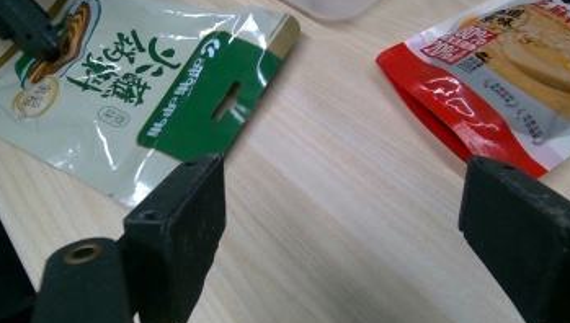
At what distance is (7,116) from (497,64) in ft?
0.864

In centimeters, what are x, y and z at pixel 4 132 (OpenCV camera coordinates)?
(-15.6, -1.6, 20.7)

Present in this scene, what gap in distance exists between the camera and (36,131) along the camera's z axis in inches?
8.00

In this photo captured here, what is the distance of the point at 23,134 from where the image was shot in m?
0.204

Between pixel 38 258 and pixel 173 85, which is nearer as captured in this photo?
pixel 38 258

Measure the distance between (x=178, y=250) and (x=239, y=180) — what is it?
0.097 meters

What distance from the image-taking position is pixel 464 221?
93mm

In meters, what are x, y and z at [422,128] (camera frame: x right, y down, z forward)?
(0.065, -0.016, 0.162)

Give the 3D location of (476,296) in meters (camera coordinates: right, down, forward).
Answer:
(0.068, 0.048, 0.124)

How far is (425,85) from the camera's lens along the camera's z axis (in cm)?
15.7

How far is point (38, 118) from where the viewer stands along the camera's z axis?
0.208 metres

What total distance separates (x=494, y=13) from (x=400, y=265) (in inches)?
5.48

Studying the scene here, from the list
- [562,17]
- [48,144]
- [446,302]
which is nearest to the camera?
[446,302]

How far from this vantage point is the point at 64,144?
19.5cm

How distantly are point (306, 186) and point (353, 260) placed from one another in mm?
38

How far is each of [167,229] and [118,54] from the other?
0.584ft

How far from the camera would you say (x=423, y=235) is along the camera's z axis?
0.451 ft

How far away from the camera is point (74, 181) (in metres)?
0.181

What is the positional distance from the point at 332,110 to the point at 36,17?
180 millimetres

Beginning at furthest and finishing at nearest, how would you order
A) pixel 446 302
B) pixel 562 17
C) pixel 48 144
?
pixel 48 144, pixel 562 17, pixel 446 302

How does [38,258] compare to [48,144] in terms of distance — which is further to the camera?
[48,144]

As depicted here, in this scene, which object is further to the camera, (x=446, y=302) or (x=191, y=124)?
(x=191, y=124)

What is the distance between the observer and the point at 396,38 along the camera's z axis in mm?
195
